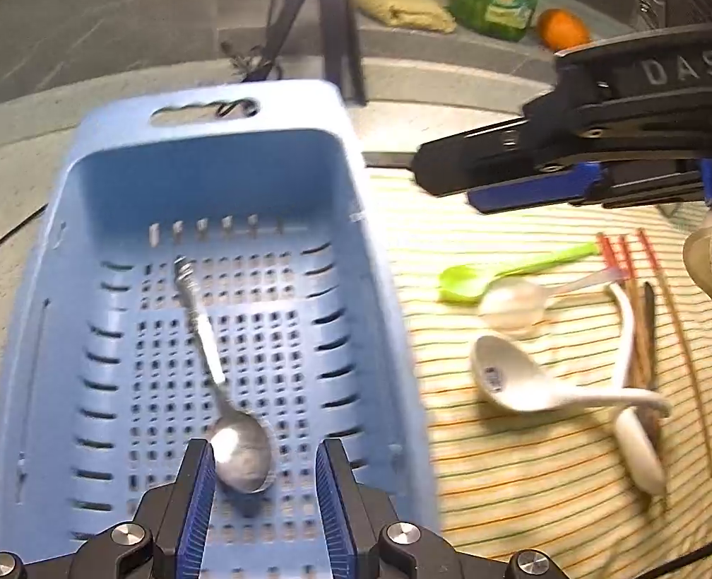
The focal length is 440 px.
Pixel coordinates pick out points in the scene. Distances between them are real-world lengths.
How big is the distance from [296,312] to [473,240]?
0.435ft

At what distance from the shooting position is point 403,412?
16.3 centimetres

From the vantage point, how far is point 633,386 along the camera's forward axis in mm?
256

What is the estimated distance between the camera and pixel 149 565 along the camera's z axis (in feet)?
0.203

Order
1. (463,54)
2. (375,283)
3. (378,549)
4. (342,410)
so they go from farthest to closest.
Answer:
1. (463,54)
2. (342,410)
3. (375,283)
4. (378,549)

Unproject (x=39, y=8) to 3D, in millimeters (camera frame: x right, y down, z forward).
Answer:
(-260, -270, 252)

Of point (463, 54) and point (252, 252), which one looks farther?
point (463, 54)

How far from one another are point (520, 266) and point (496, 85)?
11.40 inches

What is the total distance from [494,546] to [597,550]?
0.240ft

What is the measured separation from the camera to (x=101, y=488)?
0.603 ft

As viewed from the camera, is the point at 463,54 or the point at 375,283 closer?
the point at 375,283

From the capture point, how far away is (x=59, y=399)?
177 mm

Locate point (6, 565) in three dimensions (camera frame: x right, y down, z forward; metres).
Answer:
(-0.060, 0.049, 0.047)

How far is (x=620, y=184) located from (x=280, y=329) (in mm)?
200

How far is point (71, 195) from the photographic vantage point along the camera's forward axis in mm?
218

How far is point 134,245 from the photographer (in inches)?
10.86

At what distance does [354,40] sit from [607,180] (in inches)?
11.77

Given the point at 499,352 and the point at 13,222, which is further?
the point at 13,222

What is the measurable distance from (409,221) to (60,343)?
22.7 centimetres

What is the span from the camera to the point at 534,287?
281mm

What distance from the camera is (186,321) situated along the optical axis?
0.821 ft

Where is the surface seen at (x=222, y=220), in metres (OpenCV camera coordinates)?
(-0.093, -0.050, 0.295)

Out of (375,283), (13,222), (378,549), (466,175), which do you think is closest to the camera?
(378,549)
